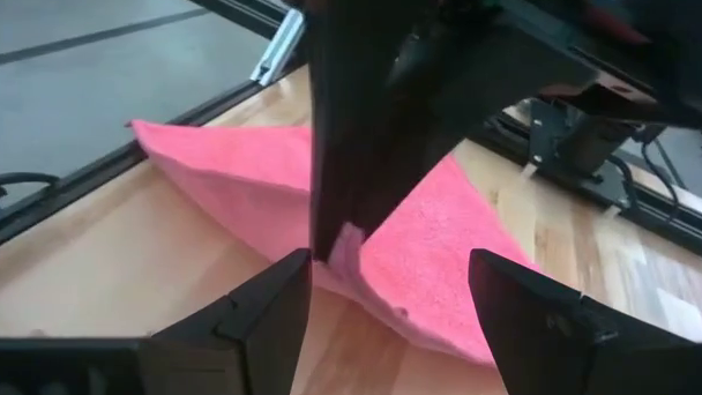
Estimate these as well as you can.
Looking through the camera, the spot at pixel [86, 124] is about 1414 mm away.
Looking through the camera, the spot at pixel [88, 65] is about 1657 mm away.
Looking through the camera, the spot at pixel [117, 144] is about 288 mm away.
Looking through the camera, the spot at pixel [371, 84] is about 86 mm away.
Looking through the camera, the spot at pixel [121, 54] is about 1792 mm away.
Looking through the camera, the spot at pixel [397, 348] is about 237 mm away.
